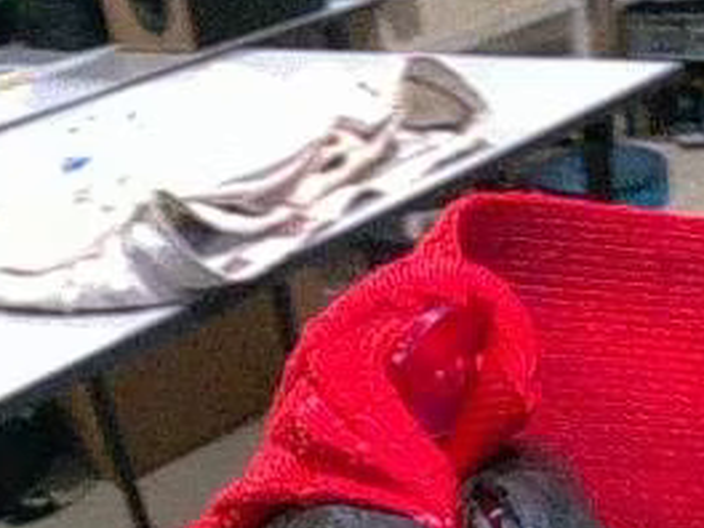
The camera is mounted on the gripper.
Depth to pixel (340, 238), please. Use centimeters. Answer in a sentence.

Seen from the camera, pixel (340, 238) lies at a depth of 84.1 cm.

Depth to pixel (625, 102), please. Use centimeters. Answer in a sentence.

Seen from the camera, pixel (625, 102) lies at a depth of 106.9 cm.

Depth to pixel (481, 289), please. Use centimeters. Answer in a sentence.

Seen from the camera, pixel (481, 289) lies at a depth of 8.6 cm.

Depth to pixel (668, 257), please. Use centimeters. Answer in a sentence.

Seen from the camera, pixel (668, 257) lies at a depth of 11.1 cm.

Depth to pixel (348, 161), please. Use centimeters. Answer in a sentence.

Seen from the camera, pixel (348, 161) lies at a depth of 91.2 cm.

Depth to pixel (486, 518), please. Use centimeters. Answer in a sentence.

Seen from the camera, pixel (486, 518) lies at a depth of 7.5 cm.

